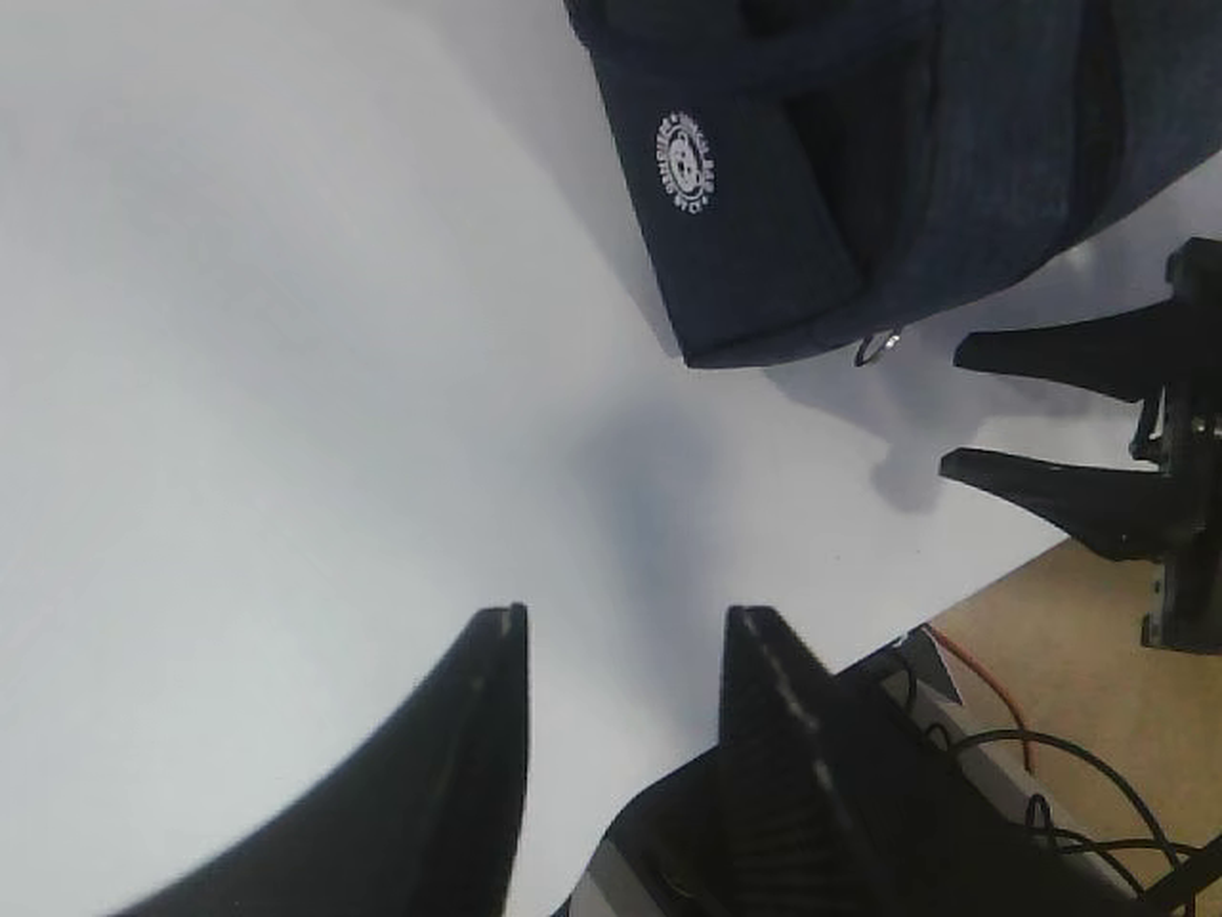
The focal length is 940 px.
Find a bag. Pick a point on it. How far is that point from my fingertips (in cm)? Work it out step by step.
Where the fingertips would meet: at (633, 704), depth ≈ 12.0 cm
Bag: at (860, 155), depth ≈ 25.3 cm
Forward = object depth - fingertip depth = 25.3 - 12.0 = 13.3 cm
Right of the fingertips ≈ 6.4 cm
Down from the fingertips ≈ -10.8 cm
Straight-line distance = √(forward² + right² + down²) = √(13.3² + 6.4² + (-10.8)²) = 18.3 cm
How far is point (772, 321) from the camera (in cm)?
31.6
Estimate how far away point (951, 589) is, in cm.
41.1
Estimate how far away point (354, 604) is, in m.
0.347
